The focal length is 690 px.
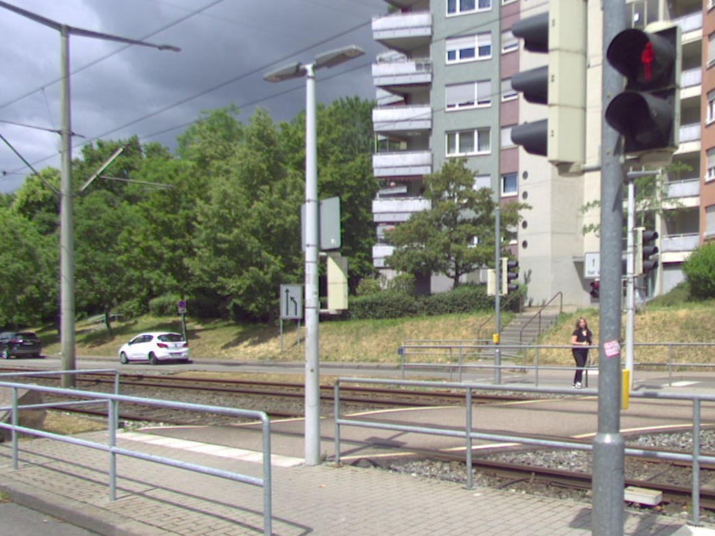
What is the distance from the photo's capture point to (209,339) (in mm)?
39065

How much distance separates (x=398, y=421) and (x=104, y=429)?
13.9 feet

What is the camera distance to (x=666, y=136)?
2.99 m

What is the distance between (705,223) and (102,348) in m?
36.8

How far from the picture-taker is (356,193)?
46.6 m

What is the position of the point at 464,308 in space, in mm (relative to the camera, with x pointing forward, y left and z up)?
(32719, -5185, -1873)

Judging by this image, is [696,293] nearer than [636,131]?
No

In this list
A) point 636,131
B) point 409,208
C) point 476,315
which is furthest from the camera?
point 409,208

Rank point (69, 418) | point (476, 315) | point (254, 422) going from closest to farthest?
point (254, 422), point (69, 418), point (476, 315)

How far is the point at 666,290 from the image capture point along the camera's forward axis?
114 feet

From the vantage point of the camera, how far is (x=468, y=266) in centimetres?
3340

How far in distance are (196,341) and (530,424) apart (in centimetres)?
3257

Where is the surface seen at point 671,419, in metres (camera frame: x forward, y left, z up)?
(9.07, -4.43, -2.06)

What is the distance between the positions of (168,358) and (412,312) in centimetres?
1173

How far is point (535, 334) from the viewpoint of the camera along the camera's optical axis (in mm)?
25213

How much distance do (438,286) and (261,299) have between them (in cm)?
1218

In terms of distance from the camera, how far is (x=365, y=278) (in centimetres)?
4560

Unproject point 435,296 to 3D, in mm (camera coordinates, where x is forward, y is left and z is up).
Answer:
(33918, -3939, -1340)

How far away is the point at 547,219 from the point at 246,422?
2963cm

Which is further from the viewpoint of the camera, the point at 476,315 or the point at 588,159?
the point at 476,315

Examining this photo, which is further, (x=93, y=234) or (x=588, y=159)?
(x=93, y=234)

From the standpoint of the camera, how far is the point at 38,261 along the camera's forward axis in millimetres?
52959

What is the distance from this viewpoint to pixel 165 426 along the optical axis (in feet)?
36.1
